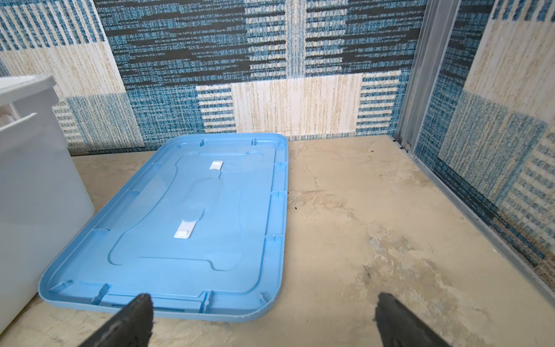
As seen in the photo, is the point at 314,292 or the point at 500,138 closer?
the point at 314,292

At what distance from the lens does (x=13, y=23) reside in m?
0.381

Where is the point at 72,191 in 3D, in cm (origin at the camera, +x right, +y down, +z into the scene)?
(-24.6, 2.1, 26.1)

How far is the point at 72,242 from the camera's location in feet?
0.838

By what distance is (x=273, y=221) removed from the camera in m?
0.282

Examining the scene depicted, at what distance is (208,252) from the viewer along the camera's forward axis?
24.9 cm

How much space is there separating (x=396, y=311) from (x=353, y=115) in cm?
44.9

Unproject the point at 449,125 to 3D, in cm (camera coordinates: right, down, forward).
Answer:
(28.4, -7.4, 39.9)

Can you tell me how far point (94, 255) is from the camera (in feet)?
0.819

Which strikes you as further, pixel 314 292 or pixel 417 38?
pixel 417 38

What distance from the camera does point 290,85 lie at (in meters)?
0.455

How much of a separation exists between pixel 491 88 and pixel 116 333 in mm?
447

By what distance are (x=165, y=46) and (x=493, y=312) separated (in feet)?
1.798

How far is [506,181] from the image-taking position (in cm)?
30.8

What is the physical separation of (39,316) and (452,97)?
594 millimetres

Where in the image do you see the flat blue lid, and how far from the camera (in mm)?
(196,225), 281 mm

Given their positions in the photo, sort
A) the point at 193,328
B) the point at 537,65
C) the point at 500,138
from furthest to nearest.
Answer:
the point at 500,138
the point at 537,65
the point at 193,328

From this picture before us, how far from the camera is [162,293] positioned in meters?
0.213
